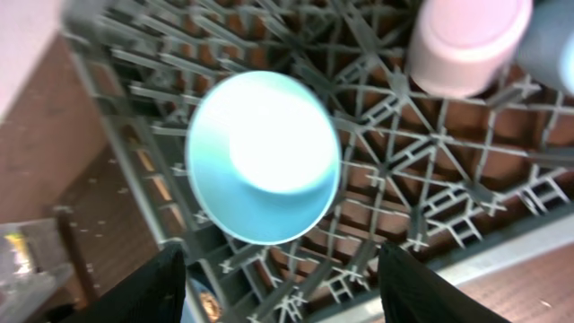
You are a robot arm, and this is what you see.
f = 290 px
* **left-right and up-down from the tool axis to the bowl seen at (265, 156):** left: 1.6 cm, down: 2.3 cm
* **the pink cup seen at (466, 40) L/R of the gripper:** right
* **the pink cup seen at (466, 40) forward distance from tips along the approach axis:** 11.2 cm
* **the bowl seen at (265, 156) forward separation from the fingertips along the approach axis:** 14.2 cm
